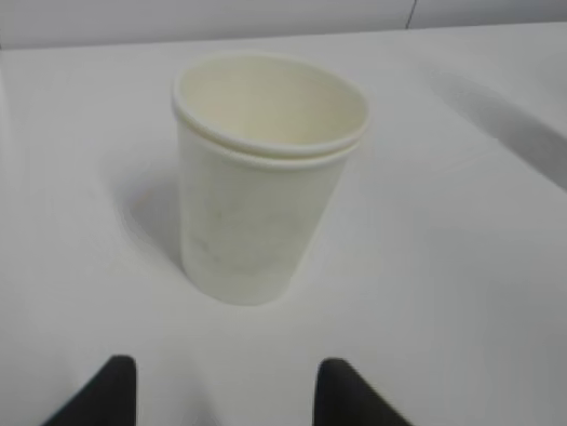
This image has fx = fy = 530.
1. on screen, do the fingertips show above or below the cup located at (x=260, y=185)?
below
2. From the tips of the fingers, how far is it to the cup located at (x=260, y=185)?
around 0.073 meters
